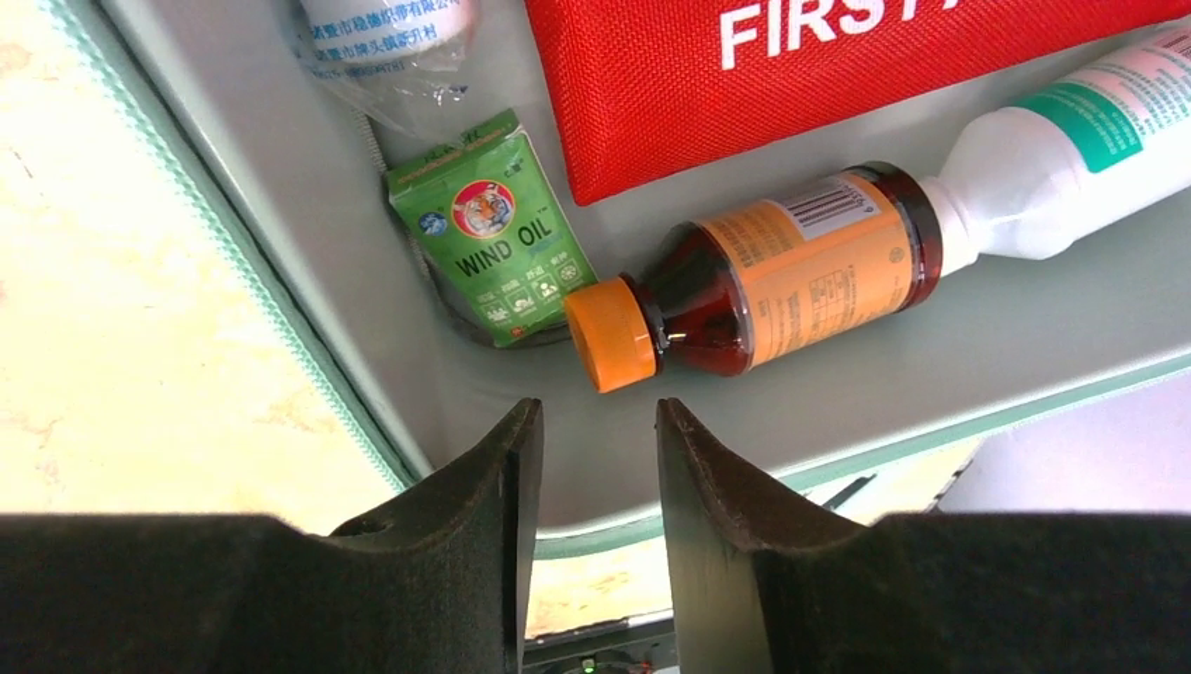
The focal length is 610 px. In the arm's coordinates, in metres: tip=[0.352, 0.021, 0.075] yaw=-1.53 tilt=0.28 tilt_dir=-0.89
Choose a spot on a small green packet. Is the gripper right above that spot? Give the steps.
Small green packet: pixel (474, 200)
Where the gripper would land: (590, 378)
Error right in the picture ~ -0.022 m
Error up in the picture ~ 0.040 m
Picture right, in the arm's axes = (cos(yaw), sin(yaw)) = (cos(-1.53), sin(-1.53)) = (0.041, -0.999)
Picture up, in the arm's axes = (-sin(yaw), cos(yaw)) = (0.999, 0.041)
Move = error right * picture right + error up * picture up = -0.022 * (0.041, -0.999) + 0.040 * (0.999, 0.041) = (0.039, 0.024) m
Goal = tip + move = (0.352, 0.021) + (0.039, 0.024) = (0.391, 0.045) m
Distance to move = sqrt(0.039**2 + 0.024**2) = 0.046 m
Lined up (within 0.02 m)? 0.046 >= 0.02, so no
